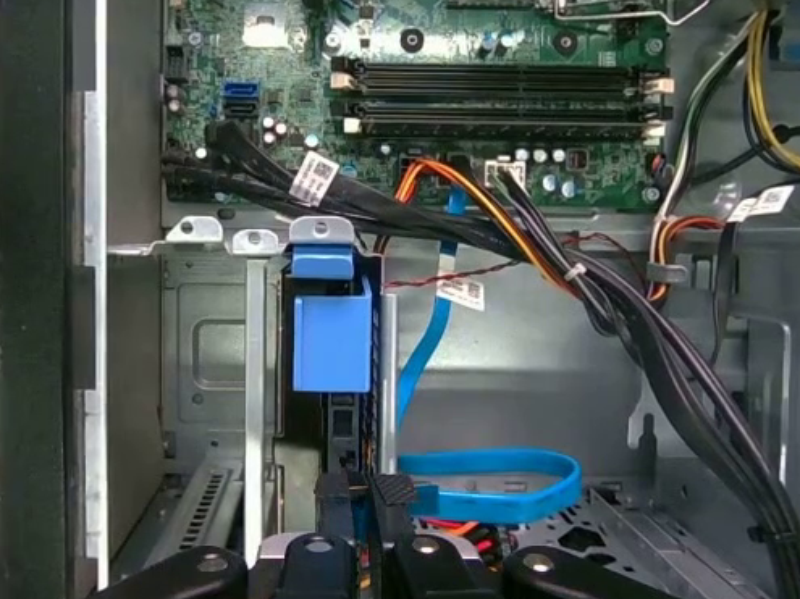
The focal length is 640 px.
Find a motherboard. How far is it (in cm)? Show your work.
Location: (364, 15)
Endpoints: (169, 24), (666, 37)
Apparent size = √((666 - 169)² + (37 - 24)²) = 497 px
Actual size ≈ 24.4 cm
Distance = focal length × actual size / apparent size = 640 × 24.4 / 497 = 31.4 cm
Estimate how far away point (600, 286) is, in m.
0.262
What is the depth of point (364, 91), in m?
0.303
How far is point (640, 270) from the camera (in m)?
0.322
